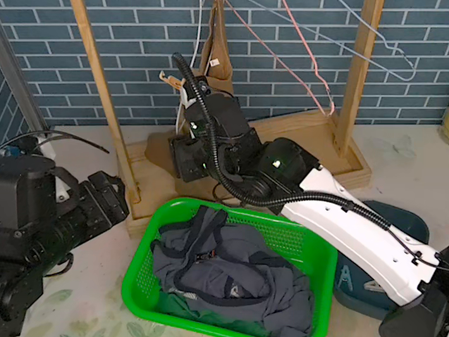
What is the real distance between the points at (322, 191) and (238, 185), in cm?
10.0
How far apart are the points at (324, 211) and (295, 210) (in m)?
0.034
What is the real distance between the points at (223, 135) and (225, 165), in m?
0.045
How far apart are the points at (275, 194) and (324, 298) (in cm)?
38.0
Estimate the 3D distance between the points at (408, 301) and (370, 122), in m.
0.811
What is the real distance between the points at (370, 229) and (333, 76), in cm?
69.0
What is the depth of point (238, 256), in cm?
86.5
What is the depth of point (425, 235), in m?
0.959
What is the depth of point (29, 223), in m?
0.446
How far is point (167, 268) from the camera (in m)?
0.887
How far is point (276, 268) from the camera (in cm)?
88.4
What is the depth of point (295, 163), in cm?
56.4
